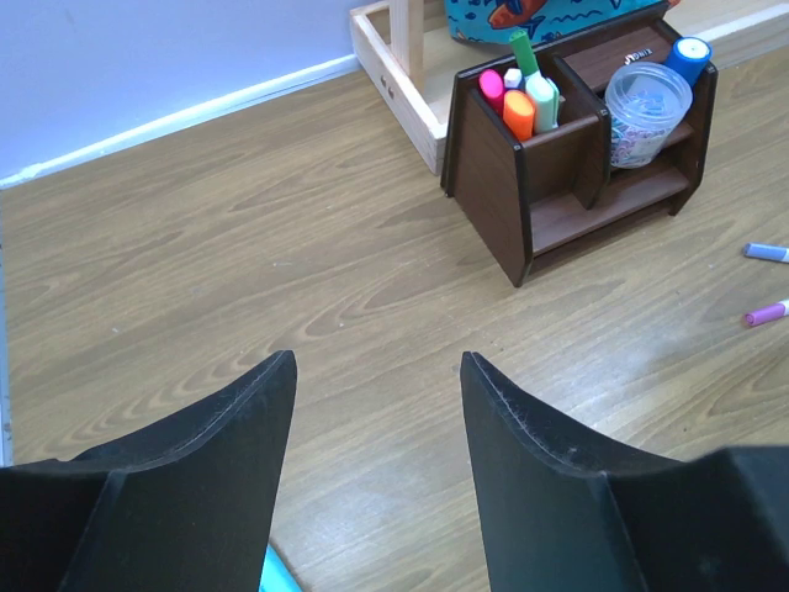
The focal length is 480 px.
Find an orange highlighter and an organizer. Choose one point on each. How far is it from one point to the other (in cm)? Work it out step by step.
Orange highlighter: pixel (519, 110), depth ≈ 33.5 cm
Organizer: pixel (557, 188), depth ≈ 41.9 cm
Gap in the image plane ≈ 6.4 cm
Depth gap = 41.9 − 33.5 = 8.4 cm
Total distance = √(gap in the image plane² + depth gap²) = √(6.4² + 8.4²) = 10.6 cm
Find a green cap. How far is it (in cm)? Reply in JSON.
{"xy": [519, 40], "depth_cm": 33.7}
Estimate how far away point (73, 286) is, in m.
0.464
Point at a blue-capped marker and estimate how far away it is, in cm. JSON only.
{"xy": [755, 249], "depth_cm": 43.7}
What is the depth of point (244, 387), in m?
0.112
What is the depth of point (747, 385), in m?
0.387
